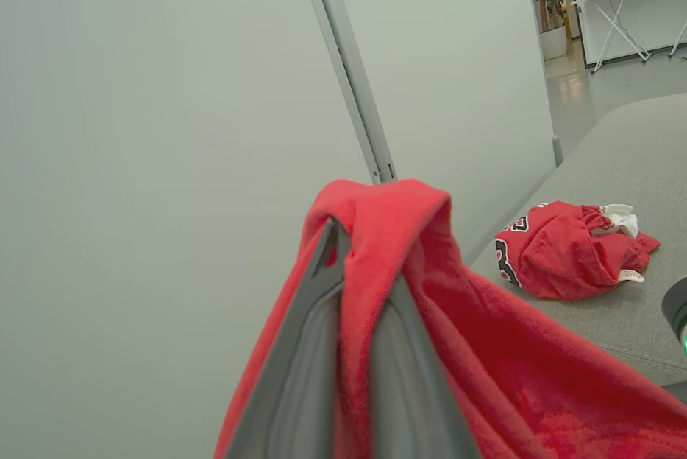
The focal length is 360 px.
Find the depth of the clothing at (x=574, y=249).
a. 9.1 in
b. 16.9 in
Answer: b. 16.9 in
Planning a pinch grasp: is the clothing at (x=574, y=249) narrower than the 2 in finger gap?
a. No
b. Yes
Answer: a. No
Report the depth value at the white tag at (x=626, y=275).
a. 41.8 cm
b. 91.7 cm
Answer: a. 41.8 cm
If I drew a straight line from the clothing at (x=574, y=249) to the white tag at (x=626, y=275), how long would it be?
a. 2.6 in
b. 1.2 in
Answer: a. 2.6 in
